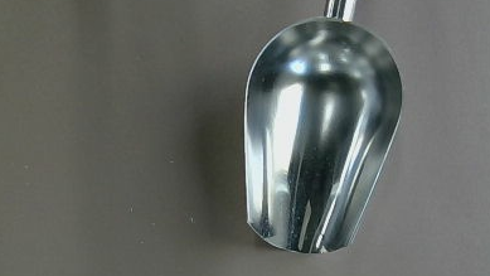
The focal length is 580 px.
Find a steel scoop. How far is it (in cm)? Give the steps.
Location: (324, 83)
Edge pixels: (247, 86), (401, 86)
Span in pixels = 401 - 247 = 154 px
Physical span: about 9.4 cm
Distance = focal length * physical span / span in pixels = 580 * 9.4 / 154 = 35.4 cm
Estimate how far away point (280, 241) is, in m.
0.385
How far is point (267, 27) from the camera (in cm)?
40.3
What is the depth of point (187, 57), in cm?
40.7
